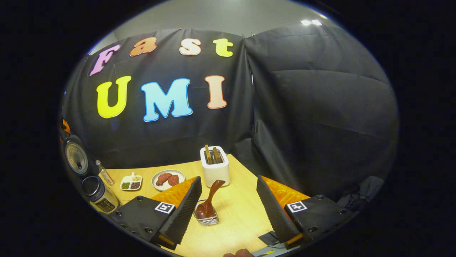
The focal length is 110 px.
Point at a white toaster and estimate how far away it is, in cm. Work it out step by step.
Pixel: (214, 167)
Edges: (202, 167), (228, 164)
Span in the image = √((228 − 202)² + (167 − 164)²) = 26 px
True span ≈ 11.6 cm
Distance = focal length × true span ÷ span in the image = 110 × 11.6 ÷ 26 = 49.1 cm
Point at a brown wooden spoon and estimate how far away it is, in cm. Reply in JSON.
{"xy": [211, 197], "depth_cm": 31.4}
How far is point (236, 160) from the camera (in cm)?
77.4
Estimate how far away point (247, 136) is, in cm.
110.6
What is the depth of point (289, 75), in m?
0.674
